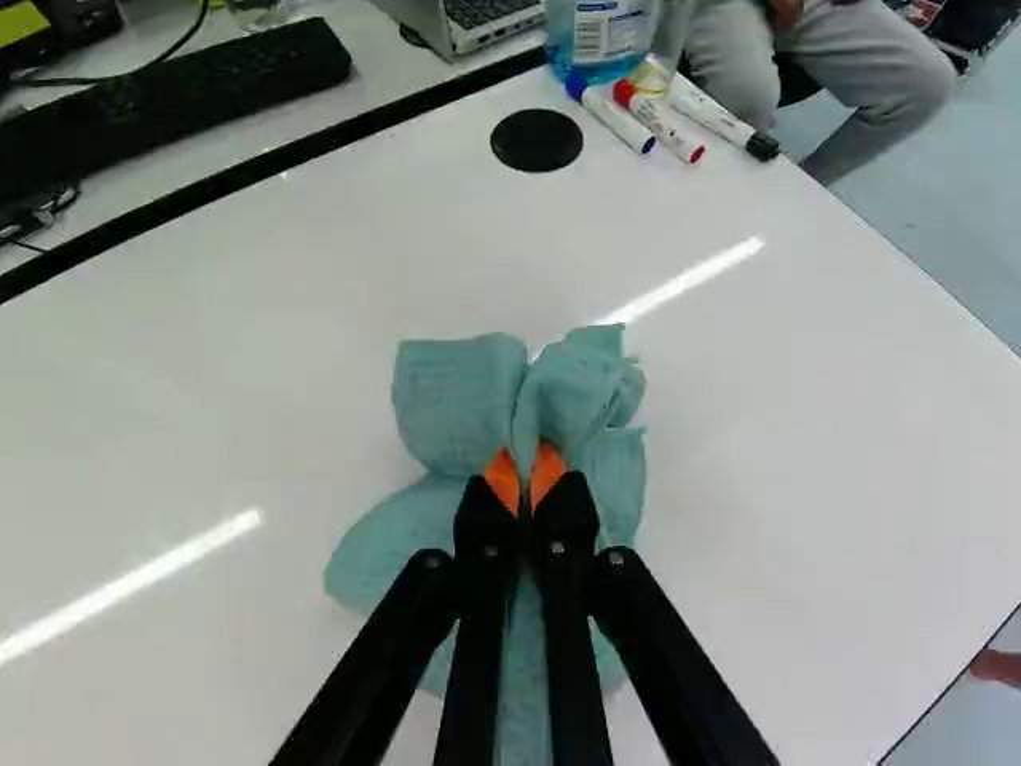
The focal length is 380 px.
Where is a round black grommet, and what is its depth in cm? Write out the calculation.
Location: (533, 139)
Opposite edges: (490, 140), (583, 140)
Size in pixels = 583 − 490 = 93 px
Real size ≈ 9.0 cm
Distance = focal length × real size / size in pixels = 380 × 9.0 / 93 = 36.8 cm
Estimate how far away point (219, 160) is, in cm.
35.7
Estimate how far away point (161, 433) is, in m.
0.263
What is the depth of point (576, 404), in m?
0.159
